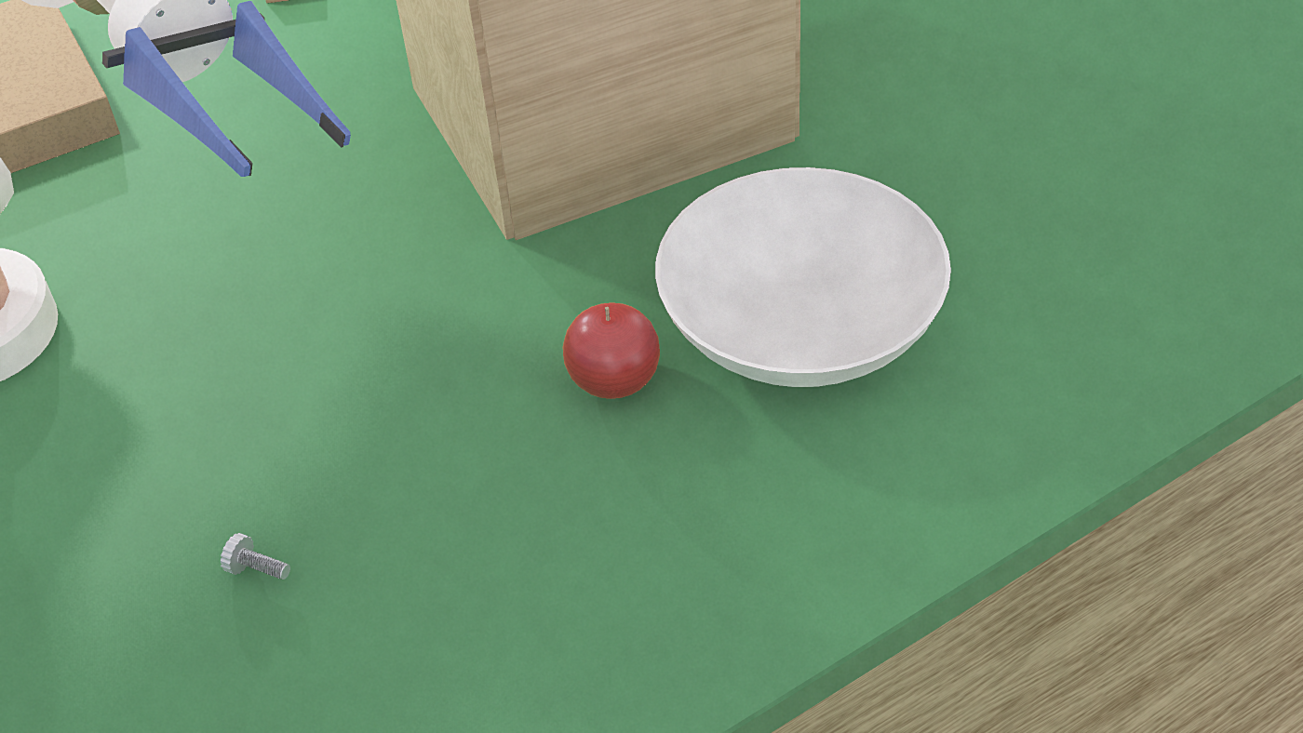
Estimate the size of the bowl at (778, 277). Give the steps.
Actual size ~ 18.8 cm
Edges: (655, 277), (949, 277)
Apparent size = 949 - 655 = 294 px
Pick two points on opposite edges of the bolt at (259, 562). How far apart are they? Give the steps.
Actual size ~ 4.1 cm
Edges: (223, 548), (288, 574)
Apparent size = sqrt((288 - 223)**2 + (574 - 548)**2) = 70 px
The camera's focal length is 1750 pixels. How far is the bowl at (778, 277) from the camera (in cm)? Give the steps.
Depth = focal length * actual size / apparent size = 1750 * 18.8 / 294 = 111.9 cm
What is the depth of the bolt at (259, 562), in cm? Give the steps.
Depth = focal length * actual size / apparent size = 1750 * 4.1 / 70 = 102.5 cm
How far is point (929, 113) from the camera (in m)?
1.29
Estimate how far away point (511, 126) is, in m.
1.16
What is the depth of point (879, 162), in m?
1.26
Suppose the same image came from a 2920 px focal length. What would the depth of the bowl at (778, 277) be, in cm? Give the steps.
Depth = focal length * actual size / apparent size = 2920 * 18.8 / 294 = 186.7 cm
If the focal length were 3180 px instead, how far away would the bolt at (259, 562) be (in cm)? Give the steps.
Depth = focal length * actual size / apparent size = 3180 * 4.1 / 70 = 186.3 cm
